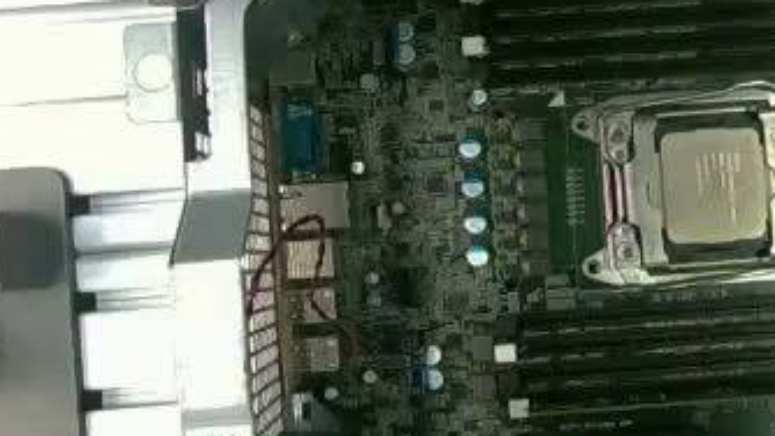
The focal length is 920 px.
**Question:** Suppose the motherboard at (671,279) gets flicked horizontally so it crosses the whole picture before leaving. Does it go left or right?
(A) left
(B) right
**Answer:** A

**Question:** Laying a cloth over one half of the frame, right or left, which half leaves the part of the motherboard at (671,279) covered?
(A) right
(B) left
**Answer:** A

